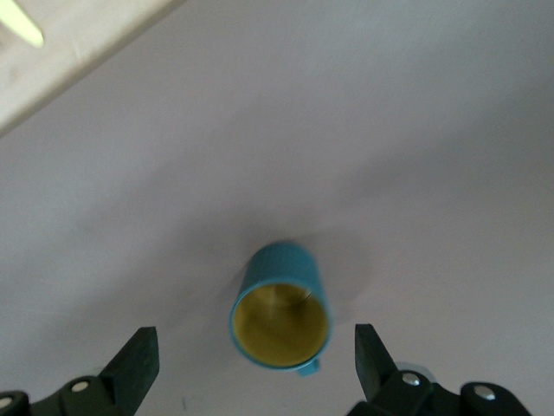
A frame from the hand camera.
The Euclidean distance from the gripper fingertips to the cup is 6.4 inches.
